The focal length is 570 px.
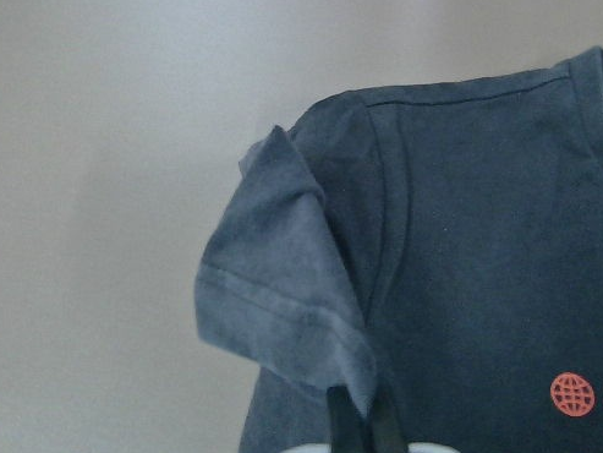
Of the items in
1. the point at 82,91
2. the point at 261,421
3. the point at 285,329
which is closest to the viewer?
the point at 285,329

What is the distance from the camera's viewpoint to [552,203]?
0.271 metres

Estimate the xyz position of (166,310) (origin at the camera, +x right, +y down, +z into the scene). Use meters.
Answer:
(-0.059, 0.037, 0.254)

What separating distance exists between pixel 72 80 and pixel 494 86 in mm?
226

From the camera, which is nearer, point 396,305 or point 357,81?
point 396,305

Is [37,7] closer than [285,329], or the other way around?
[285,329]

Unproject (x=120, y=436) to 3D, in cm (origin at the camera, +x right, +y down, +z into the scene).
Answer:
(-7.2, 8.4, 23.2)

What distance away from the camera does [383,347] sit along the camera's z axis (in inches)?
9.48

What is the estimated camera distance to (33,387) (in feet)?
0.790

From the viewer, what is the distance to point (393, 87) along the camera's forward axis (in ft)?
0.949

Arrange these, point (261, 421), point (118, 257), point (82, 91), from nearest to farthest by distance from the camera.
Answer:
1. point (261, 421)
2. point (118, 257)
3. point (82, 91)

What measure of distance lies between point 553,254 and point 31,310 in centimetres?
23.6

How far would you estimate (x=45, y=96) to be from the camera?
0.305 m

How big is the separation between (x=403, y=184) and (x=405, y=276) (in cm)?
4.5

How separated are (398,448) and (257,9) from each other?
0.920ft

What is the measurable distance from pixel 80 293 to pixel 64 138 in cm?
8.6

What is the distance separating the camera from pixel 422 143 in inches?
11.05

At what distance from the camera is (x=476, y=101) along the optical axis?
11.48 inches

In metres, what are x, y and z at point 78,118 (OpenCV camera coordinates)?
(-0.116, -0.056, 0.298)

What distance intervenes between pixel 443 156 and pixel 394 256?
0.062m

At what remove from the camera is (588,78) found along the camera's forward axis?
0.290m

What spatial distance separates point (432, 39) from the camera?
0.323 m

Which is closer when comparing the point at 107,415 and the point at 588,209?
the point at 107,415
